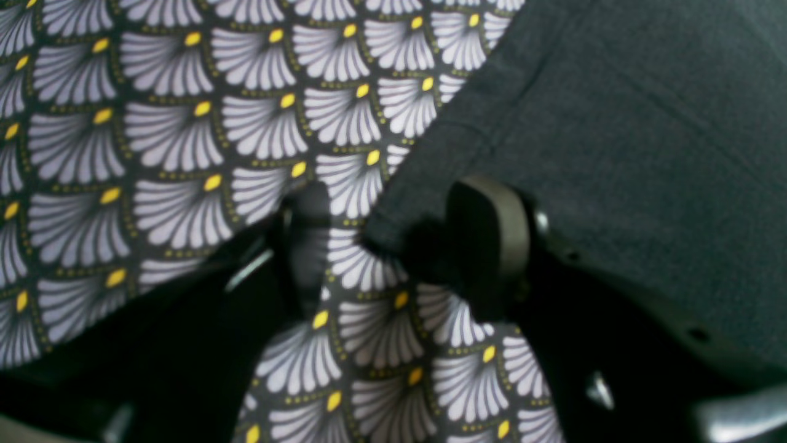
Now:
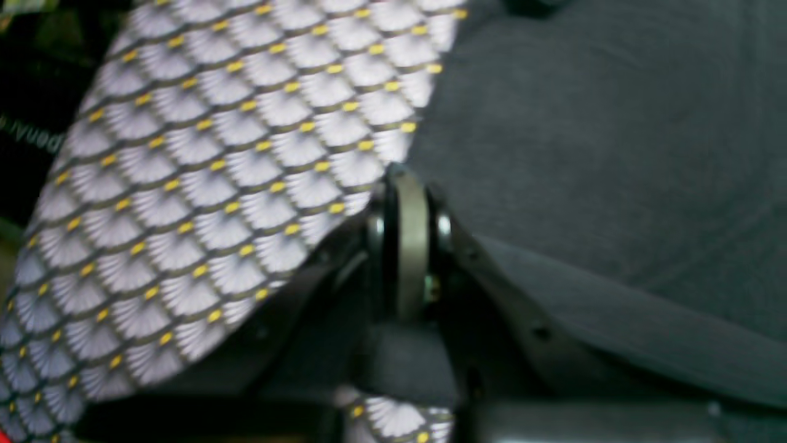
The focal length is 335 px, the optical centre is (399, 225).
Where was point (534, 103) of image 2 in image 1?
out of view
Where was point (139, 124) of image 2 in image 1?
out of view
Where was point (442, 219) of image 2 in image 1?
on the gripper
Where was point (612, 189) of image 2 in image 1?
[750, 17]
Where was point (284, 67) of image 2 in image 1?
out of view
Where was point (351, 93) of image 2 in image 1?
out of view
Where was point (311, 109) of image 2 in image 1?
out of view
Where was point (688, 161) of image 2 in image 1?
out of view
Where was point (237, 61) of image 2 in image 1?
out of view
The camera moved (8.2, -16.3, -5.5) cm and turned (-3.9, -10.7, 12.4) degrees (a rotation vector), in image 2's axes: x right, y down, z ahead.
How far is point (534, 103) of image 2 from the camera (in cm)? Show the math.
In image 1: out of view, so can't triangulate
Depth by eye ~ 20.8 cm
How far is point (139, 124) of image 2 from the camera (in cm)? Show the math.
In image 1: out of view, so can't triangulate
Depth by eye ~ 20.7 cm
